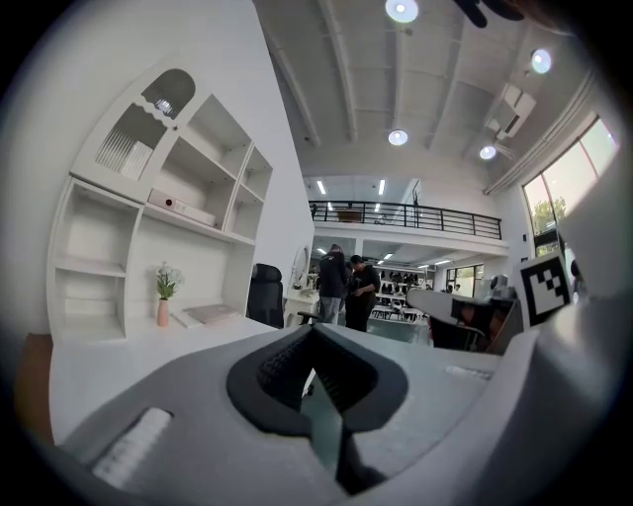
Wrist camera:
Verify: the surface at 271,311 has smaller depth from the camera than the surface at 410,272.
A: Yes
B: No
A
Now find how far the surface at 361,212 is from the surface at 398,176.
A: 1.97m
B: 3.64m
A
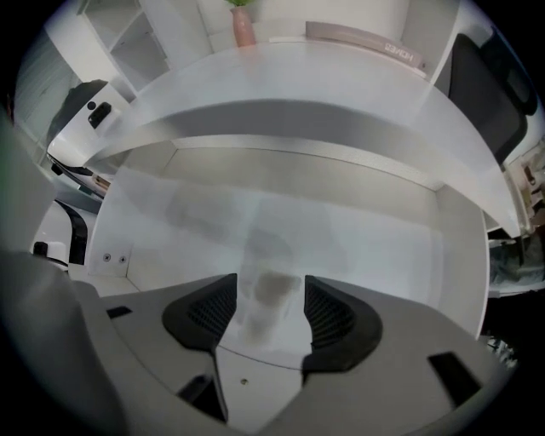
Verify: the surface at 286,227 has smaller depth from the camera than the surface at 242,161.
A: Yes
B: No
A
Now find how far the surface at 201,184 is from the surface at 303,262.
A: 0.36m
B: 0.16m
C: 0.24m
B
